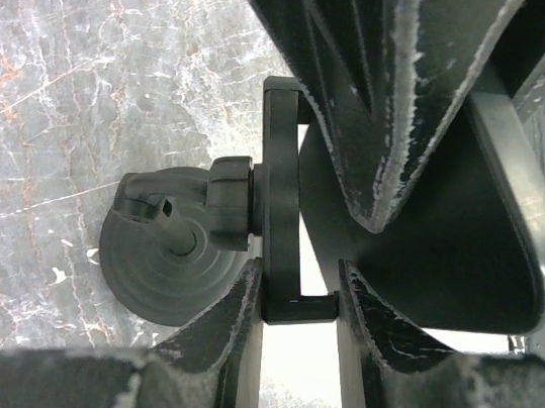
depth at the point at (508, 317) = 0.07 meters.
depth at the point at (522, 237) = 0.06 meters.
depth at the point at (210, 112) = 0.35 meters.
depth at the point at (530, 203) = 0.06 meters.
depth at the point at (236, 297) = 0.11 meters.
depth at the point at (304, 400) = 0.32 meters.
